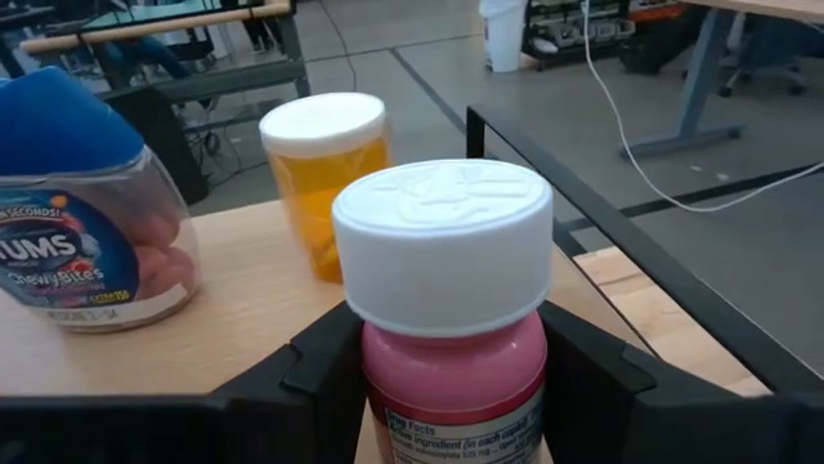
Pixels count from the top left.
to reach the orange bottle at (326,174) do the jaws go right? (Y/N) N
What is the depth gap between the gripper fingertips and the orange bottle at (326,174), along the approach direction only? around 4.8 cm
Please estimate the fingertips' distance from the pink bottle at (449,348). around 3.9 cm
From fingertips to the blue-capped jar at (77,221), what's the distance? around 12.2 cm
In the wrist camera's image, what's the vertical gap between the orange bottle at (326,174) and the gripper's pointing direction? up 2.5 cm
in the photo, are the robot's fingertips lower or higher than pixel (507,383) higher
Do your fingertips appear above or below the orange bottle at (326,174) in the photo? below
